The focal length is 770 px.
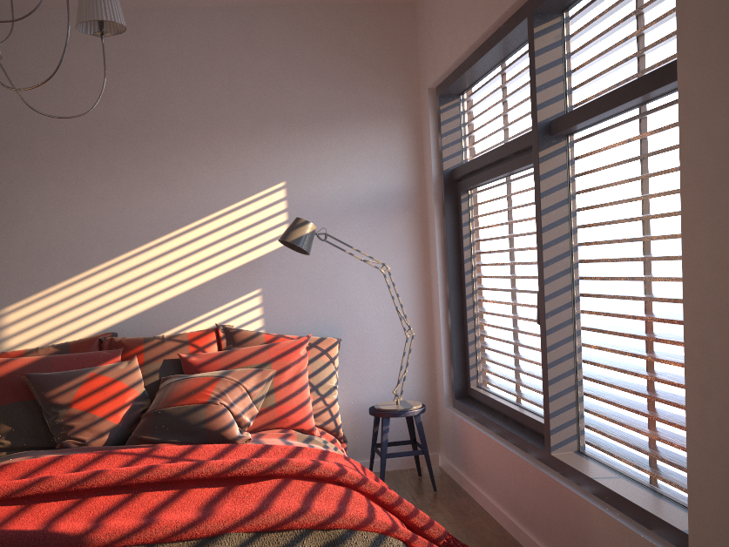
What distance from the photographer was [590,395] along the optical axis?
10.3 ft

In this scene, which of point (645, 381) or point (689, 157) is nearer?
point (689, 157)

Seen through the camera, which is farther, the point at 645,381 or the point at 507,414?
the point at 507,414

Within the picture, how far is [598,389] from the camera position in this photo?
305 cm

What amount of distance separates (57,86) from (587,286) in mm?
3266

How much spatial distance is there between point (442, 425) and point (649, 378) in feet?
7.60

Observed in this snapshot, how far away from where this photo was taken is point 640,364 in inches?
107

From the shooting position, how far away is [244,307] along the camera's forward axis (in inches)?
187

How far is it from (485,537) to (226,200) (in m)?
2.48

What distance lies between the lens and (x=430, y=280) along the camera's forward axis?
493cm

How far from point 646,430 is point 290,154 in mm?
2845

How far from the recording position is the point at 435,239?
4765 mm

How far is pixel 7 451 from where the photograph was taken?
3.77m

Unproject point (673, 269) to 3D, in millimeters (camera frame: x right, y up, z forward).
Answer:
(987, 10, 2500)

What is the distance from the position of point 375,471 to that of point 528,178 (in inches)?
86.1

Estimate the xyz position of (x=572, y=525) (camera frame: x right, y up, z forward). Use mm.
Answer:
(804, -972, 2929)

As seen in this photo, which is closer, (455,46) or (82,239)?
(455,46)

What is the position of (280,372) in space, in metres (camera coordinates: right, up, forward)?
(-0.45, -0.53, 4.09)

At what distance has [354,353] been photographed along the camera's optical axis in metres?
4.85

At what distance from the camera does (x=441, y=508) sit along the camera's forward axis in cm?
406

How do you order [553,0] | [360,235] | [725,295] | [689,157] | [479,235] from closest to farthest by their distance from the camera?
[725,295], [689,157], [553,0], [479,235], [360,235]

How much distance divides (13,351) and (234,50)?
219 centimetres

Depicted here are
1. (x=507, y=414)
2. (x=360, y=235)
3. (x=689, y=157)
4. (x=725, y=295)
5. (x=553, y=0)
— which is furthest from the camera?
(x=360, y=235)
